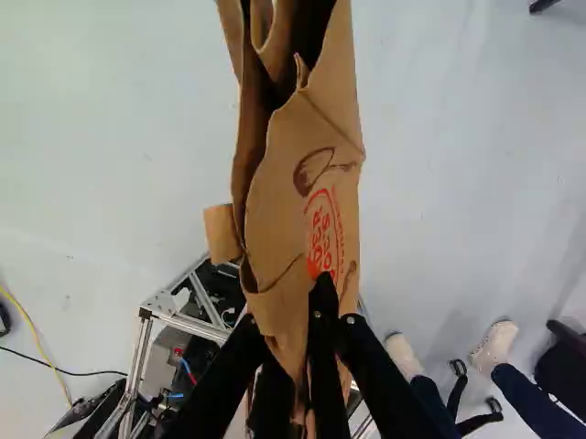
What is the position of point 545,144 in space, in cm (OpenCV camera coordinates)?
(93.1, -32.5, 80.4)

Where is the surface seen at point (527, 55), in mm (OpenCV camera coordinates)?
(794, -612, 724)

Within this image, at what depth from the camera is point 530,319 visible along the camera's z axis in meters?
1.015

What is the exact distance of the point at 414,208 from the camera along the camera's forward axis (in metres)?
0.893

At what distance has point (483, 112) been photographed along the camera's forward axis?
2.570 ft

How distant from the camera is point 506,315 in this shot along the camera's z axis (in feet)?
3.321

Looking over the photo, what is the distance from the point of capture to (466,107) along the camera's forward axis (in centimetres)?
78.2

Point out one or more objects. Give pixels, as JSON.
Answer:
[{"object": "folded paper bag", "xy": [306, 200]}]

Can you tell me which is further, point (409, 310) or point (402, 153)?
point (409, 310)

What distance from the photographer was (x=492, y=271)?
0.955m

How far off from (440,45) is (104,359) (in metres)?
2.082

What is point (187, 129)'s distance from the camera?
84.1 centimetres

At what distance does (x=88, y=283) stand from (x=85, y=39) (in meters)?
1.026

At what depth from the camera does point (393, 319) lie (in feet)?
3.422

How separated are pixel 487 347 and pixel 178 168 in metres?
1.604

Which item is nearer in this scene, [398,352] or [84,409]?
[398,352]

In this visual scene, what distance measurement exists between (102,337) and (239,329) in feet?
4.905

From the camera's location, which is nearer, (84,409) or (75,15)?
(75,15)
